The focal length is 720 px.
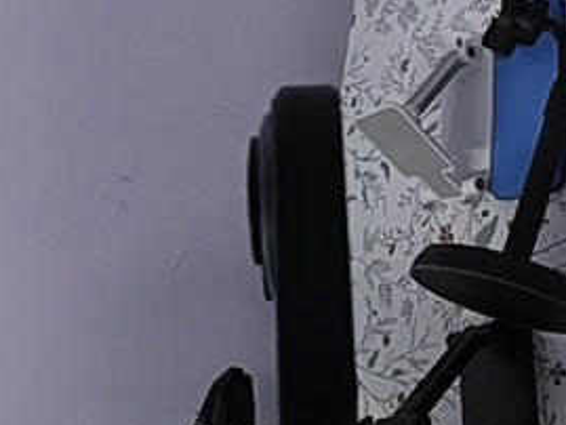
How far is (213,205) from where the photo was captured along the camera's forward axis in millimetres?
809

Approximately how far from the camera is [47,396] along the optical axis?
0.75 metres

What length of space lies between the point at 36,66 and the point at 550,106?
20.75 inches

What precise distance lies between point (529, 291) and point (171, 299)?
0.51 meters

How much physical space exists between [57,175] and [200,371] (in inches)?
10.78

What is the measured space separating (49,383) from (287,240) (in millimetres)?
747

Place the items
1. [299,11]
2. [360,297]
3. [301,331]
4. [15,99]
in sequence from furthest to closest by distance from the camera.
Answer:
[299,11]
[15,99]
[360,297]
[301,331]

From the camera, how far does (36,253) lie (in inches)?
29.08

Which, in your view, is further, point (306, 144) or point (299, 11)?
point (299, 11)

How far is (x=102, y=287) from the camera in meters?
0.77

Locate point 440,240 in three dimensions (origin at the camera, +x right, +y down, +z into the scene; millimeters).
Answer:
(125, 24, 566)

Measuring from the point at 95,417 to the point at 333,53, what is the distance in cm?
51.0

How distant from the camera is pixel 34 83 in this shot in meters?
0.72

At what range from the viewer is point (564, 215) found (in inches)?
17.33

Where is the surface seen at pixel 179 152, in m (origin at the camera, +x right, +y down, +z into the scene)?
(-0.114, -0.065, 0.788)

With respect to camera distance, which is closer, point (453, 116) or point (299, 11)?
point (453, 116)

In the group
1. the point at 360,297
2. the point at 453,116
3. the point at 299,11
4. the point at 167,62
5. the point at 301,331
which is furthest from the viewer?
the point at 299,11

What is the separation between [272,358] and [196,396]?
0.324 ft

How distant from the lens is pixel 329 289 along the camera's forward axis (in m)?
0.08

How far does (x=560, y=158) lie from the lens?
1.386 feet

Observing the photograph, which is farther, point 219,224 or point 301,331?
point 219,224

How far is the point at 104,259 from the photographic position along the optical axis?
766 millimetres

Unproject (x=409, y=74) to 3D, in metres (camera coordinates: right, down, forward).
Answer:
(0.116, -0.126, 0.645)
